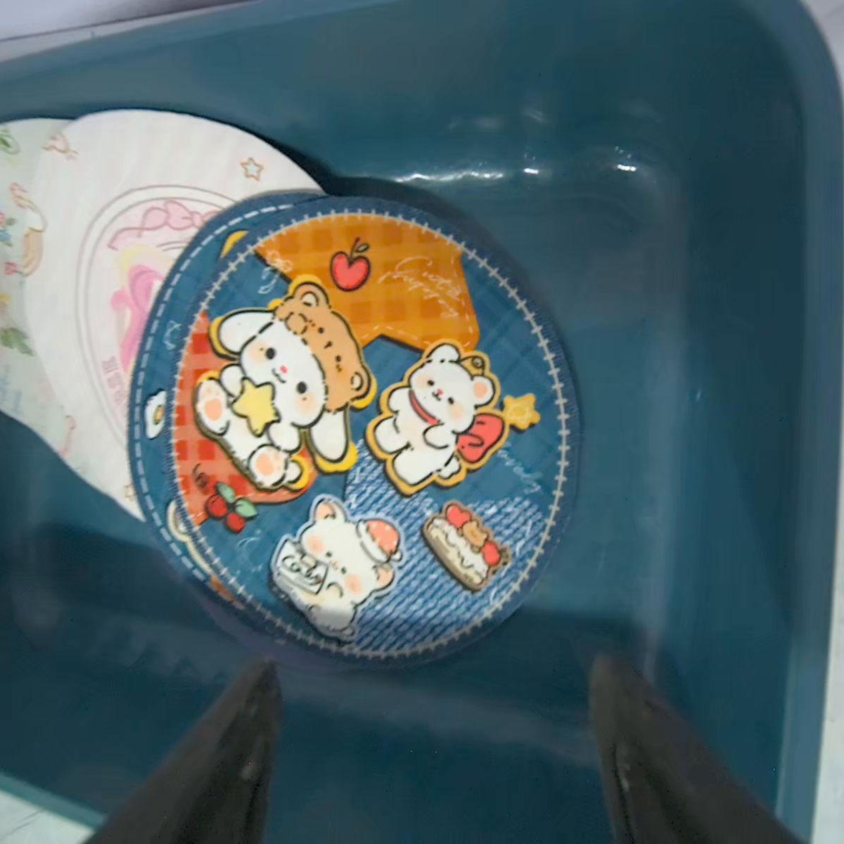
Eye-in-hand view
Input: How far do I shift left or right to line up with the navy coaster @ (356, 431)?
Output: 32 mm left
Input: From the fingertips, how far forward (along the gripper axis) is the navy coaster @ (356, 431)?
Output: 108 mm
